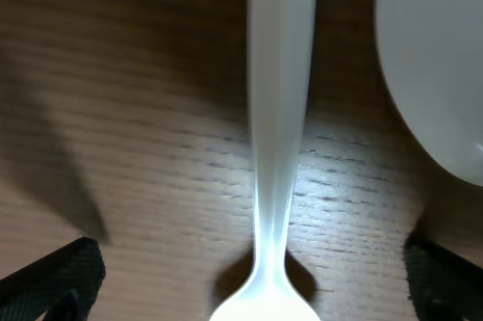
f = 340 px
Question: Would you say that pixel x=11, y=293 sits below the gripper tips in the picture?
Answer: Yes.

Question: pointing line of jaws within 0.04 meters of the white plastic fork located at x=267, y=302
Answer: Yes.

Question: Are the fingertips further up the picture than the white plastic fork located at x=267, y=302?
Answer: Yes.

